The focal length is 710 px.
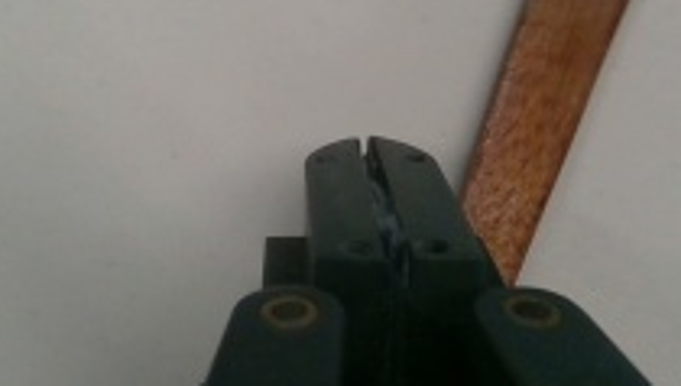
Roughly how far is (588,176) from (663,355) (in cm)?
2.9

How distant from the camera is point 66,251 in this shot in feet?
0.38

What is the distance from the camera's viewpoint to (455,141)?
0.12m

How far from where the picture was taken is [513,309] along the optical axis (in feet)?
0.23

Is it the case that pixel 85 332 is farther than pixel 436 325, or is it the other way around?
pixel 85 332

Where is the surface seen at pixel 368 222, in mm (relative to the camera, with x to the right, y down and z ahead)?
(3, 3, 79)

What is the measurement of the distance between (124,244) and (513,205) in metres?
0.06

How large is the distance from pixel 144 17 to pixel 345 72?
3.7 centimetres

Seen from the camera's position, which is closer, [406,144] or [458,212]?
[458,212]

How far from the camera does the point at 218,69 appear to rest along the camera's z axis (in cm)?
12.0

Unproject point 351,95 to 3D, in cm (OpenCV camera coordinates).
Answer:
(0.2, -1.7, 11.9)

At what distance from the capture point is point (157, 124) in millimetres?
119

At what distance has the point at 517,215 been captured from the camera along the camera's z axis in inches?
4.44

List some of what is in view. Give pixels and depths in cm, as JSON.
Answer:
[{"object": "brown wooden spoon", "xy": [559, 63], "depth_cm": 11.7}]

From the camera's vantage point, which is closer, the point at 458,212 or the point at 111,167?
the point at 458,212

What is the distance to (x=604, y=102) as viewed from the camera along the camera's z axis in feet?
0.39

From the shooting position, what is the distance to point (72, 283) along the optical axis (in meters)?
0.11

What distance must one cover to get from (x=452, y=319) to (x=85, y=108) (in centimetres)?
7.8
